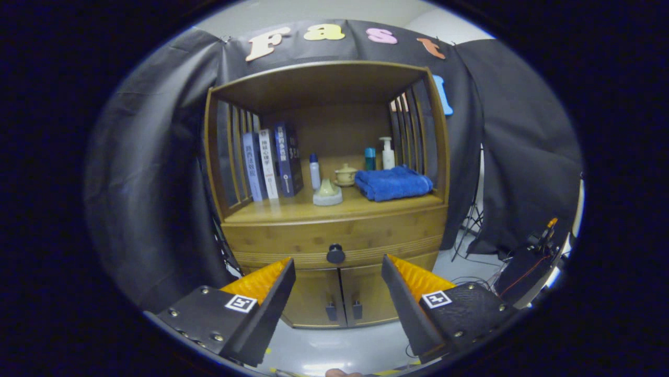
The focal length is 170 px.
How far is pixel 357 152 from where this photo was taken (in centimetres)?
66.2

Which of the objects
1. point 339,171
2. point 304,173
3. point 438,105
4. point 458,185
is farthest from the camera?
point 458,185

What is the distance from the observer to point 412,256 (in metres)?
0.381

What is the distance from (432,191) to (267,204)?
0.461 meters

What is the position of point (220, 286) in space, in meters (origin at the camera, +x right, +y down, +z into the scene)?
(-0.634, 0.560, 0.627)

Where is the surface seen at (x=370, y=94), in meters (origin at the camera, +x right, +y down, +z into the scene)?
(0.117, -0.415, 0.506)

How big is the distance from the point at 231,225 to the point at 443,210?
49.4 cm

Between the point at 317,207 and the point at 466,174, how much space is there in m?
0.901

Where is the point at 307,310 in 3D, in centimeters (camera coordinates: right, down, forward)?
(-10.2, 44.6, 44.6)

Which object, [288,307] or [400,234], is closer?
[400,234]

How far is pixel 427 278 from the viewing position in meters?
0.092

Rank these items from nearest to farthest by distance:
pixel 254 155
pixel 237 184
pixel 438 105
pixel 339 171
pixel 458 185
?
pixel 438 105 → pixel 237 184 → pixel 254 155 → pixel 339 171 → pixel 458 185

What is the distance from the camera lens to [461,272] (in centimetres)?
78.2

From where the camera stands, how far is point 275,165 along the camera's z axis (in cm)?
51.7

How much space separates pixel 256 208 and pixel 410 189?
40.2 centimetres

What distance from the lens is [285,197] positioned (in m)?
0.527

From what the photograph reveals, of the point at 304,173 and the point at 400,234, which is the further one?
the point at 304,173

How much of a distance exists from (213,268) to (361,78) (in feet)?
3.608

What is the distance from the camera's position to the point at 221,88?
0.884 ft

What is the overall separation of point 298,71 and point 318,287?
25.07 inches

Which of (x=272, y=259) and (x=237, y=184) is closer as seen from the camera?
(x=272, y=259)

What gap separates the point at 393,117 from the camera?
0.607m

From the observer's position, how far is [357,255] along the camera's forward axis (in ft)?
1.206
